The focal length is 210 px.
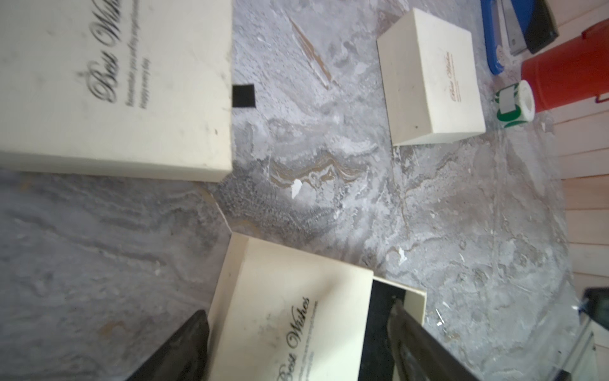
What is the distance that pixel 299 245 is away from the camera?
14.1 cm

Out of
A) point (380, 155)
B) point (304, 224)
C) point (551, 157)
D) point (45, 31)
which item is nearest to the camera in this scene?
point (45, 31)

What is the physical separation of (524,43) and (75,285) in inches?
18.77

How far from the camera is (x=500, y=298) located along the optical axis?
10.64 inches

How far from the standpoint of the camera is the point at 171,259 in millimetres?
108

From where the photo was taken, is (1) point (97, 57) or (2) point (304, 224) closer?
(1) point (97, 57)

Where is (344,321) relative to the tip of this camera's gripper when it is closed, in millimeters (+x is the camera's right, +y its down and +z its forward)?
(21, 5, 5)

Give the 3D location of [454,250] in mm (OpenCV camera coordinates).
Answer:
(166, 55, 227)

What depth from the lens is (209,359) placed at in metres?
0.082

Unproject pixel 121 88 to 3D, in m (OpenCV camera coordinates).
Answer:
(-0.062, -0.035, 0.074)

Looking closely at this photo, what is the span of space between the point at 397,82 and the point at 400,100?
0.015m

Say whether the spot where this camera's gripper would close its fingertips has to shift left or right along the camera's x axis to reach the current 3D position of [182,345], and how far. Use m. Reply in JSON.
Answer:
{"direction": "left", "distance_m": 0.040}

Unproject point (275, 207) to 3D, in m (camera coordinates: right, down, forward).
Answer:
(-0.015, 0.008, 0.136)

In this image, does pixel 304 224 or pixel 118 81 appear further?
pixel 304 224

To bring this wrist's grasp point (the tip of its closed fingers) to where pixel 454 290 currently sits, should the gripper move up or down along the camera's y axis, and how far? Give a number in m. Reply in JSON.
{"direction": "down", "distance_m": 0.042}

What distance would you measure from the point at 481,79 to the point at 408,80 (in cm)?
20.3

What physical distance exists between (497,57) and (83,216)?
1.503 ft

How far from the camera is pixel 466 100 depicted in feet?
0.619

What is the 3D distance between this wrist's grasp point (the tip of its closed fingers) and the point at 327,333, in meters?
0.015

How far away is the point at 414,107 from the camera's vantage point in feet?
0.555

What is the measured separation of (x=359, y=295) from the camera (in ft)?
0.349

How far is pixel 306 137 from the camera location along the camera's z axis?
15.0 cm

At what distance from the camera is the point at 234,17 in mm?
132

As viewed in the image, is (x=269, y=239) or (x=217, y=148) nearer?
(x=217, y=148)

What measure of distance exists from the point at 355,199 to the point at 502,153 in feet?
0.930

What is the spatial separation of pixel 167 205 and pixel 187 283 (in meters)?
0.039

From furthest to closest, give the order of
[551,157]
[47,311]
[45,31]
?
[551,157] > [47,311] > [45,31]
